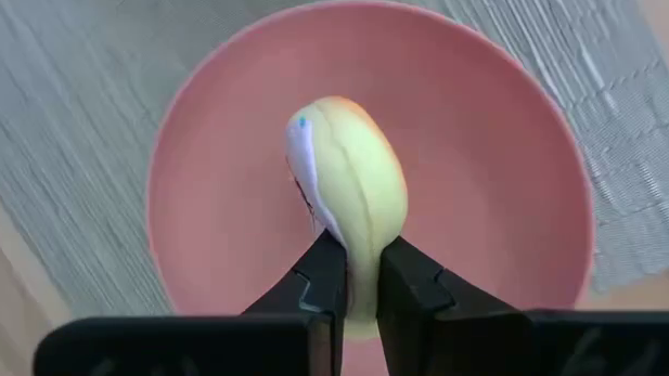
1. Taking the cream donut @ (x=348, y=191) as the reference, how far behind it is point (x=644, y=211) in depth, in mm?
71 mm
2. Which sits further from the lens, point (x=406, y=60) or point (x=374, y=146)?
point (x=406, y=60)
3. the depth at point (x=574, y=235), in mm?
148 mm
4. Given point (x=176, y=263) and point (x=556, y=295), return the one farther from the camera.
point (x=176, y=263)
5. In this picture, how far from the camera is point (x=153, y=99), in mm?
193 mm
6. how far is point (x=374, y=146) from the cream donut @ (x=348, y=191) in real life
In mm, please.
14 mm
